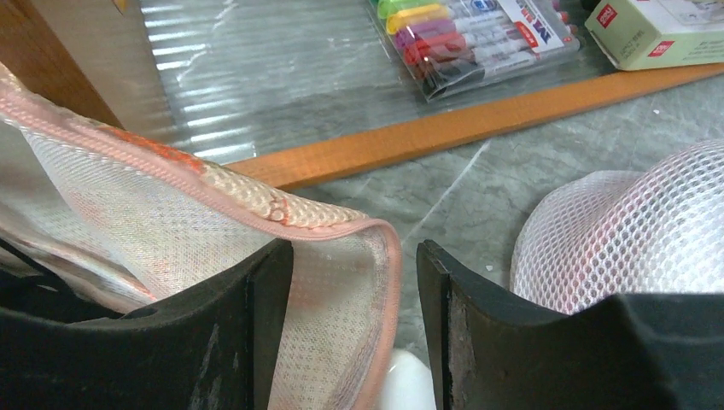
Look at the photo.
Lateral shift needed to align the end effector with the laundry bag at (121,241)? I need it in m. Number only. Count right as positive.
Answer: -0.091
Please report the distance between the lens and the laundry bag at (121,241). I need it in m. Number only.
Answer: 0.144
